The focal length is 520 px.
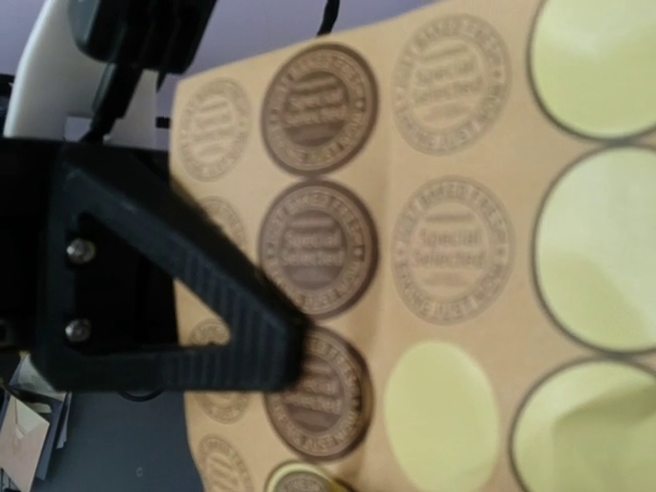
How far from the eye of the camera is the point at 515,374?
72 millimetres

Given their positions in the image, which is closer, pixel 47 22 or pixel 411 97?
pixel 411 97

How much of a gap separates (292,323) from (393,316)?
0.065 ft

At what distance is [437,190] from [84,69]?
11.7 centimetres

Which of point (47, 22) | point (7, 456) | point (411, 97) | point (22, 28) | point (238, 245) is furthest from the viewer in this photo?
point (7, 456)

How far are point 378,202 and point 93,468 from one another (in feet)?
2.111

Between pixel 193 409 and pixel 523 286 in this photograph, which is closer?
pixel 523 286

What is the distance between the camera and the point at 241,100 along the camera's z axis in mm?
108

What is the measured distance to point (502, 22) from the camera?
72mm

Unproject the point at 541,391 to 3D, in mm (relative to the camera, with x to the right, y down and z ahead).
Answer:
(31, 20, 69)

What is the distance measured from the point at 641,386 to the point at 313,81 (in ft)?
0.247

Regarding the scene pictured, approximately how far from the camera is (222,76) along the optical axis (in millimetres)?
112

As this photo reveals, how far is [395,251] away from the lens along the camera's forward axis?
0.287ft

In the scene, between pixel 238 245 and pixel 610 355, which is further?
pixel 238 245

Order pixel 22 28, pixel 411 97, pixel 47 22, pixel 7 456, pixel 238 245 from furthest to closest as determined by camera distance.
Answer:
pixel 7 456
pixel 22 28
pixel 47 22
pixel 238 245
pixel 411 97

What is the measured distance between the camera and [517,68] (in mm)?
71

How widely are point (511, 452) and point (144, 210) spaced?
86mm

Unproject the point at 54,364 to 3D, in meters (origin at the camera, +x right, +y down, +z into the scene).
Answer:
(-0.070, 0.031, 0.127)

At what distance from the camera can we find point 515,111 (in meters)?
0.072

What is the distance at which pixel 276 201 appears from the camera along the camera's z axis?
103 millimetres

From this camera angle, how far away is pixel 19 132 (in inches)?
5.44

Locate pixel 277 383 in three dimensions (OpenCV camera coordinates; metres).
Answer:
(-0.009, 0.026, 0.098)

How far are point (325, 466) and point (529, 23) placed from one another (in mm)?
85
